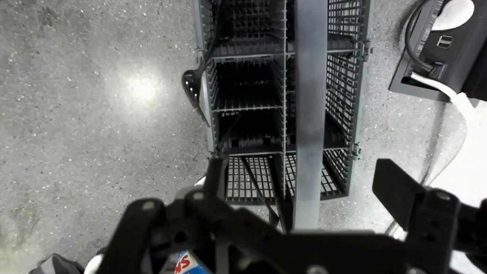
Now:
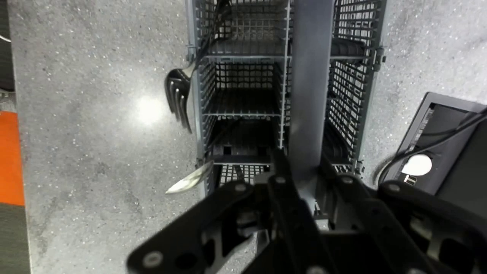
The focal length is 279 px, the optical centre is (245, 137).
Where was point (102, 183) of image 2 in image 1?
[51, 42]
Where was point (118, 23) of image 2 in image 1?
out of view
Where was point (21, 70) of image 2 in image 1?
out of view
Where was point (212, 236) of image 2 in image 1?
on the gripper
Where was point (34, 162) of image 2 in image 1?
out of view
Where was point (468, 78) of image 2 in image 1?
out of view
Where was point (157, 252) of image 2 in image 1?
on the gripper
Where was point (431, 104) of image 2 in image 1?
out of view
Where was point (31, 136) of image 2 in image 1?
out of view
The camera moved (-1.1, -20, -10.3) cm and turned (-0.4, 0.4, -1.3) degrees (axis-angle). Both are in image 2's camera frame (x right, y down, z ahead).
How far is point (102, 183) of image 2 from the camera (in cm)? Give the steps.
In image 1: (51, 42)
Lens distortion: small
With the camera's turn undone = (51, 42) rotated by (0.4, -0.4, 1.3) degrees = (50, 35)
Disparity in y = 35 − 183 = -148 px
Pixels from centre = 35 − 137 = -102 px
Depth = (focal length × move down − pixels from centre × move ahead) ÷ disparity = (279 × (-20) − (-102) × (-10.3)) ÷ (-148) = (-5580 − 1050.6) ÷ (-148) = -6630.6 ÷ (-148) = 44.8 cm
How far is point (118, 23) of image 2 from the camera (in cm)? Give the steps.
In image 1: out of view, so can't triangulate
Depth by eye ≈ 34.8 cm
